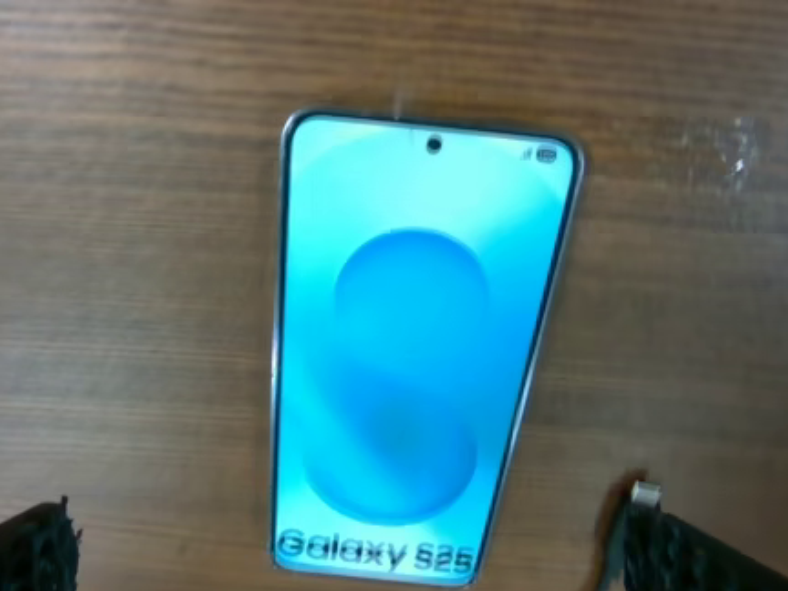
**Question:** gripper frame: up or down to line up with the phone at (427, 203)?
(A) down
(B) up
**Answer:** B

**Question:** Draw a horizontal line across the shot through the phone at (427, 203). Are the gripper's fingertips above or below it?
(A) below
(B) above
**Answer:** A

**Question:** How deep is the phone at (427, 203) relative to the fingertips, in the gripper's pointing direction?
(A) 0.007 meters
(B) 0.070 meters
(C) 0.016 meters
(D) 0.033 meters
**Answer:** B

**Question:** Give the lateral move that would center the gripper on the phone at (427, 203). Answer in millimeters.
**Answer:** 16 millimeters to the right

